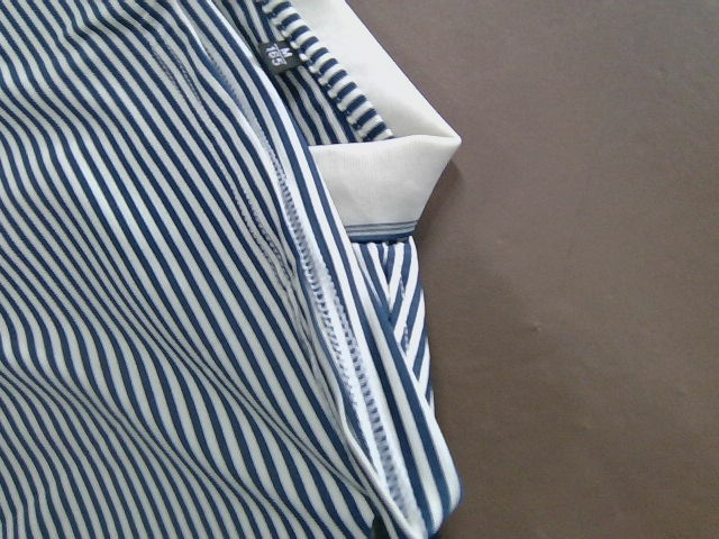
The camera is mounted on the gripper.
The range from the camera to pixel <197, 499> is 20.4 centimetres.
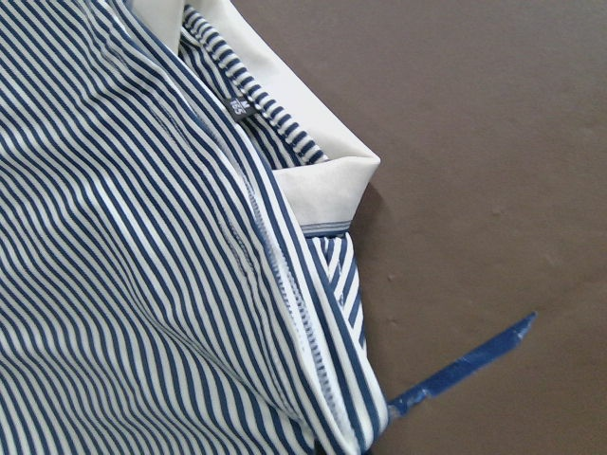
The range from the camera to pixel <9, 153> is 28.3 centimetres.
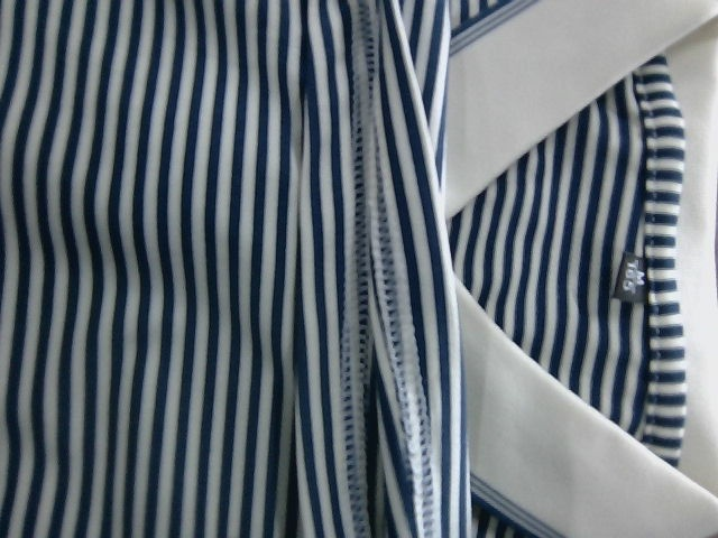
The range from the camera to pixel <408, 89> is 13.1 centimetres.
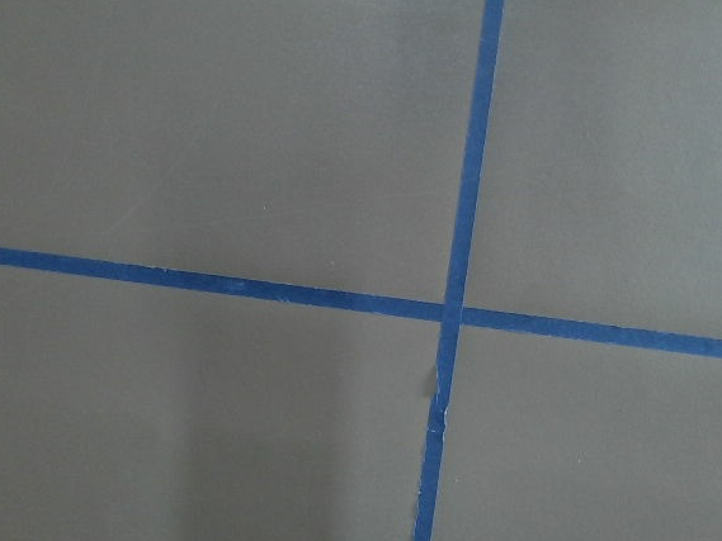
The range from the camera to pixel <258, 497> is 33.0 centimetres.
